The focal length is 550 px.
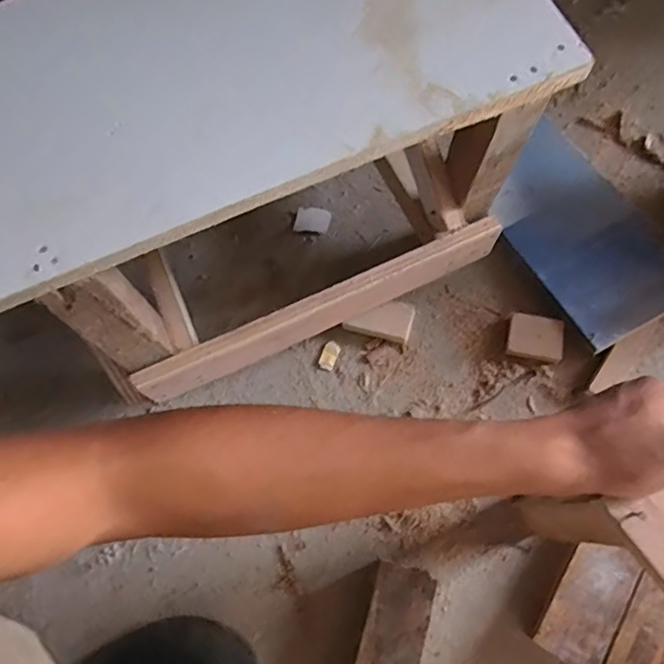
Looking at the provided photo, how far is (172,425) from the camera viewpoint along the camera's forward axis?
0.28 m

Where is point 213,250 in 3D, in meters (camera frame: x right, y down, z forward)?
(-0.135, -0.094, 0.631)

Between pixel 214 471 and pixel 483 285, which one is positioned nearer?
pixel 214 471

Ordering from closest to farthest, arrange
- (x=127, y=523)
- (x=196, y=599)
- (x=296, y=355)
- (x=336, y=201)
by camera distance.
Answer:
(x=127, y=523)
(x=196, y=599)
(x=296, y=355)
(x=336, y=201)

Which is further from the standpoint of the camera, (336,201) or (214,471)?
(336,201)

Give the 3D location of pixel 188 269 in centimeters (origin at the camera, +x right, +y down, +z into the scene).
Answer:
(-16.3, -7.1, 62.8)

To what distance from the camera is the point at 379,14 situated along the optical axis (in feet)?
1.26

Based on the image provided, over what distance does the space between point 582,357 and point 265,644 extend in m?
0.41

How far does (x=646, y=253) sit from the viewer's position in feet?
1.89

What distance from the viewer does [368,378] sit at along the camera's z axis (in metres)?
0.57

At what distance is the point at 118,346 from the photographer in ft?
1.43

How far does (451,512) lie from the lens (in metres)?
0.52

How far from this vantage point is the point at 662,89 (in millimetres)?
687

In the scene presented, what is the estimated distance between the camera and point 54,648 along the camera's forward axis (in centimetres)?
48.5

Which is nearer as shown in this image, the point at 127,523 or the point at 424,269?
the point at 127,523

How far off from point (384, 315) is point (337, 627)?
29.9 centimetres

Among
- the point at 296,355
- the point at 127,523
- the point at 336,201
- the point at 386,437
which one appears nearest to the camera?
the point at 127,523

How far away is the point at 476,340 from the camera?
1.913 feet

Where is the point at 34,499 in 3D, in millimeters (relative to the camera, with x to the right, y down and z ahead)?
(-124, 70, 229)

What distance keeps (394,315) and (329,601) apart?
28.2 centimetres

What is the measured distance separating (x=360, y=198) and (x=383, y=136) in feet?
1.00

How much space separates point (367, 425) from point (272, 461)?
5.5 cm

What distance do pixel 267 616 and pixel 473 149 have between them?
44.1 centimetres
